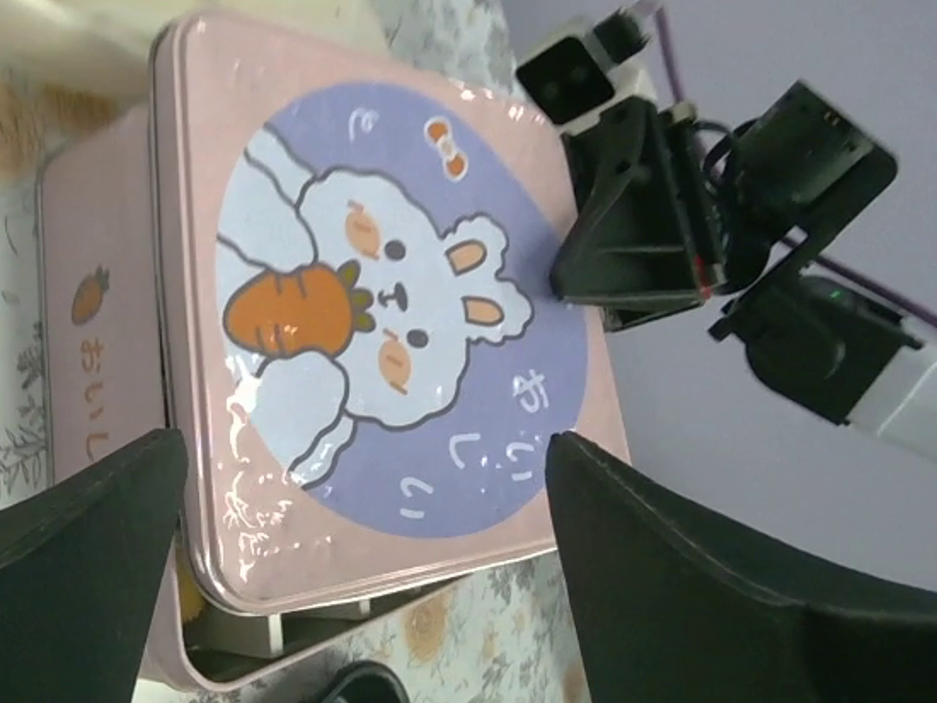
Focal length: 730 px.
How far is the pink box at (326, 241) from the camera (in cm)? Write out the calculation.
Real size ≈ 18.5 cm
Edge pixels: (314, 40), (348, 599)
Apparent size = √((348 − 314)² + (599 − 40)²) = 560 px
Distance from the camera = focal length × real size / apparent size = 730 × 18.5 / 560 = 24.1 cm
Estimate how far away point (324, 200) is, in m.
0.244
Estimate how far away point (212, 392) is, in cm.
20.5
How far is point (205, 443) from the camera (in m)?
0.202
